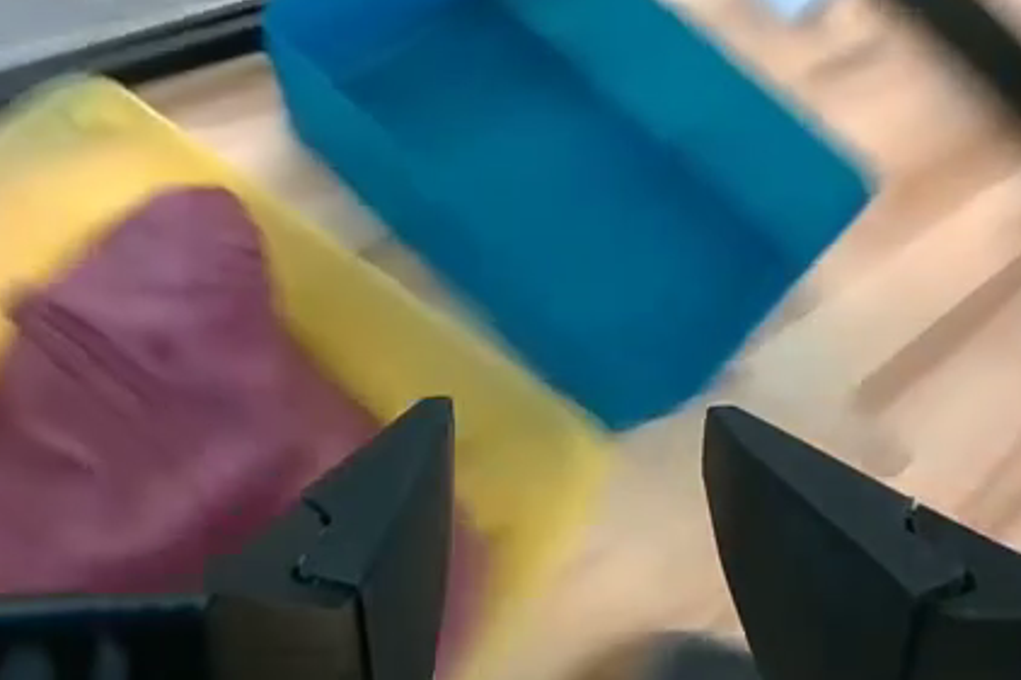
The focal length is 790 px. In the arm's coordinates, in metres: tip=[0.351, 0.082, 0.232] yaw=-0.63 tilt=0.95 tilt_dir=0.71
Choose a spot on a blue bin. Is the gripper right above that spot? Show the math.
Blue bin: pixel (613, 192)
Where the gripper would land: (368, 659)
Error right in the image ≈ 0.107 m
Error up in the image ≈ 0.238 m
Image right, in the arm's axes = (cos(yaw), sin(yaw)) = (cos(-0.63), sin(-0.63)) = (0.808, -0.589)
Image up, in the arm's axes = (-sin(yaw), cos(yaw)) = (0.589, 0.808)
Move = error right × image right + error up × image up = 0.107 × (0.808, -0.589) + 0.238 × (0.589, 0.808) = (0.227, 0.129) m
Goal = tip + move = (0.351, 0.082) + (0.227, 0.129) = (0.578, 0.211) m
Length of the move = √(0.227² + 0.129²) = 0.261 m
Lined up (within 0.02 m)? 0.261 ≥ 0.02, so no
